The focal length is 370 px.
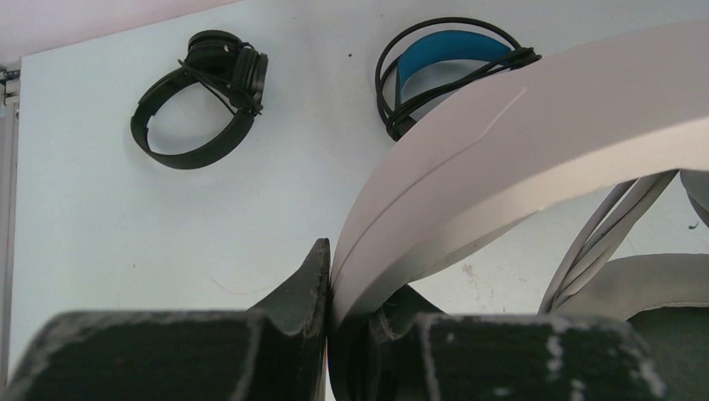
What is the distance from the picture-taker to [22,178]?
457 millimetres

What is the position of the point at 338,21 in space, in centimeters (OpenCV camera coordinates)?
(-2.1, -23.8, 49.4)

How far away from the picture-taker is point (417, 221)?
0.230 ft

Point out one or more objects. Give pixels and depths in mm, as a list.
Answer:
- blue headband [451, 55]: 440 mm

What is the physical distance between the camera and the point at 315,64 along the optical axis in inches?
18.72

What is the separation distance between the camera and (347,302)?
0.262 feet

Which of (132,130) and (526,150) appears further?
(132,130)

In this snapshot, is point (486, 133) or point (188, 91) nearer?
point (486, 133)

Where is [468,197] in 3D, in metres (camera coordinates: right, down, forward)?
(0.020, 0.000, 0.064)

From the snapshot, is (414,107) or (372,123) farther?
(372,123)

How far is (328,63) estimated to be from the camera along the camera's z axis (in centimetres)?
47.5

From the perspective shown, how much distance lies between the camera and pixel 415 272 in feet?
0.24

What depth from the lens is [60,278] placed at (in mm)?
414

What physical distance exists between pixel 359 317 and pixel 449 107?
0.05 metres

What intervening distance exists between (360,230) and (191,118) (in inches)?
17.58

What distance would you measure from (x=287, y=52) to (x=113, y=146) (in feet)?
0.82

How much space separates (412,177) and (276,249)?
348mm

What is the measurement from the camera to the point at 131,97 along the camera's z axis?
0.48 m
